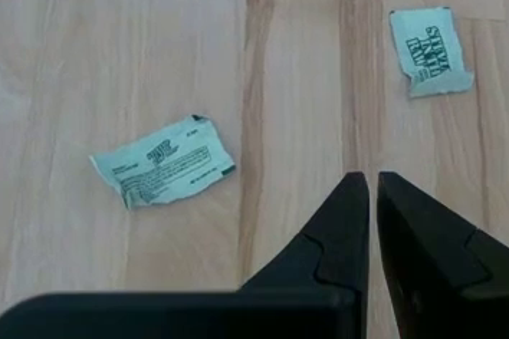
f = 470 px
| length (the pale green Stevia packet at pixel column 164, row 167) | 1.9 inches |
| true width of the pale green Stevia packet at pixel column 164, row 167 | 1.2 inches |
